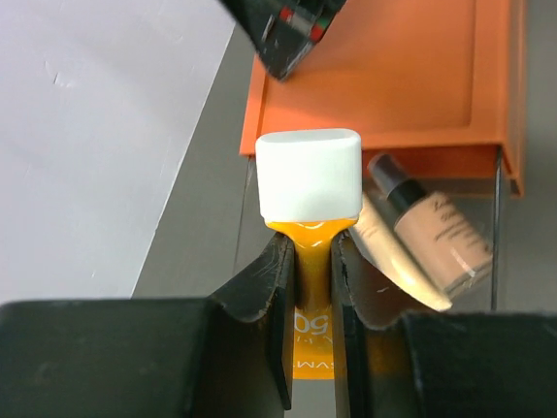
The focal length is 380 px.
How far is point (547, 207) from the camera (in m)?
0.284
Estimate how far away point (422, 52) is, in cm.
20.5
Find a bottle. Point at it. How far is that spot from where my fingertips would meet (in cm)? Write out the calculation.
Where the fingertips would meet: pixel (314, 234), depth ~ 14.9 cm
Bottle: pixel (454, 255), depth ~ 20.7 cm
Ahead = object depth - fingertip depth = 20.7 - 14.9 = 5.8 cm
Right of the fingertips ~ 7.7 cm
Down from the fingertips ~ 1.9 cm
Straight-line distance = sqrt(ahead**2 + right**2 + down**2) = sqrt(5.8**2 + 7.7**2 + 1.9**2) = 9.8 cm
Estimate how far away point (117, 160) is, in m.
0.451
